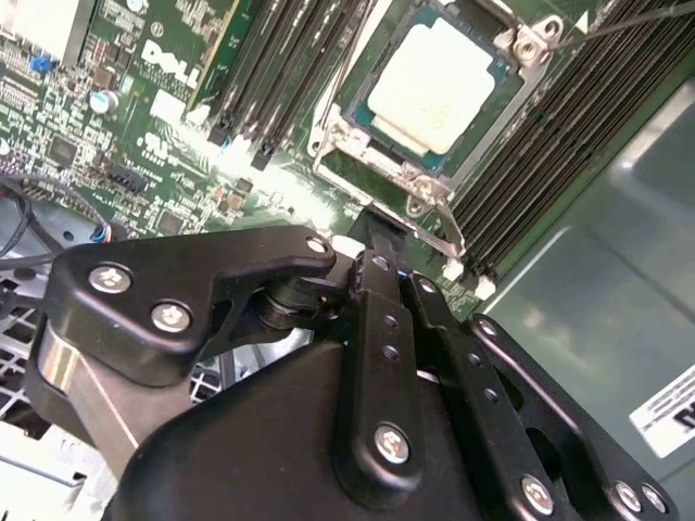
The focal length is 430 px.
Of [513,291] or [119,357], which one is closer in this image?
[119,357]

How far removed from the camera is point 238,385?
70mm

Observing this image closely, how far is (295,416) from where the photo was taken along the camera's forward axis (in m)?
0.067

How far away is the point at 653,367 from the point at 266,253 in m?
0.130

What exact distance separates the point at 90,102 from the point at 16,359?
0.132 meters

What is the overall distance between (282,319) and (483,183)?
13.8 cm

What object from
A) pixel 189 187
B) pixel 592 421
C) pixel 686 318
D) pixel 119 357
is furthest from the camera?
pixel 189 187

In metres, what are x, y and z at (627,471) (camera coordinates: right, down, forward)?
(0.058, 0.044, 0.087)

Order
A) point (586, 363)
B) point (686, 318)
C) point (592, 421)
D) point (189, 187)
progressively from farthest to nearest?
point (189, 187) → point (586, 363) → point (686, 318) → point (592, 421)

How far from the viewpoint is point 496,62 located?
0.179 m

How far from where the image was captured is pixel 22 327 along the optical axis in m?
0.226

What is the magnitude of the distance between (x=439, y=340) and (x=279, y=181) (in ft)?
0.445

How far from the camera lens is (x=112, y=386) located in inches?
2.54

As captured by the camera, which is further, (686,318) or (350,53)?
(350,53)

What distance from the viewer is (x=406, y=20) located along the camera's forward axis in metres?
0.175

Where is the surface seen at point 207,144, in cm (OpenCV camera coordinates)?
(-6.5, -5.4, 20.2)

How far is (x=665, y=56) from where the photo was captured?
0.590 feet

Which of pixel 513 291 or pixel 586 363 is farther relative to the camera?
pixel 513 291

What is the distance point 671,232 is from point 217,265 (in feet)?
0.535

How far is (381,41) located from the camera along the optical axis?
178 millimetres

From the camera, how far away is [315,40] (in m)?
0.179

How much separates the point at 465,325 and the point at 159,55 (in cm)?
16.9

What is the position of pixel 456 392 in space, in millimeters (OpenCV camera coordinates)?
(22, 27, 85)
